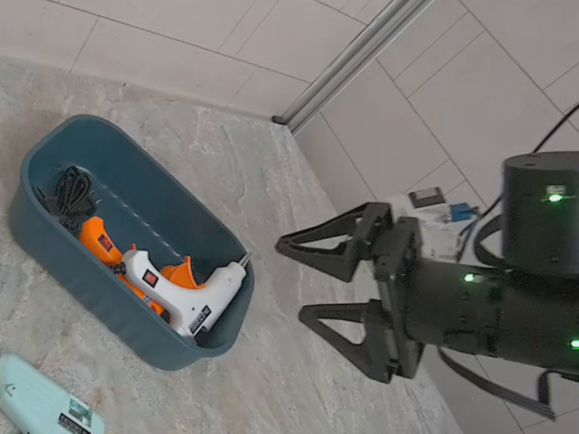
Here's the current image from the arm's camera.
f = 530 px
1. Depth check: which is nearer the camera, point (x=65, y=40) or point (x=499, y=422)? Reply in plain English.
Point (x=65, y=40) is in front.
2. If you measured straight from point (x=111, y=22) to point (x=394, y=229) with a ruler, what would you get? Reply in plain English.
approx 0.41 m
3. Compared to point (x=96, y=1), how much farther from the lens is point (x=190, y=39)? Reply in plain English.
Depth difference is 0.13 m.
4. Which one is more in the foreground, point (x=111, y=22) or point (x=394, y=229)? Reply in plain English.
Point (x=394, y=229), I think.
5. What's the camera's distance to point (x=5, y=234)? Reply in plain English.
It's 0.42 m away.
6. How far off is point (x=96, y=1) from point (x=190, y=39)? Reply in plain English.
Around 0.16 m, point to point.
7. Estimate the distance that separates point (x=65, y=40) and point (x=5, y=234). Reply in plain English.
Around 0.28 m.
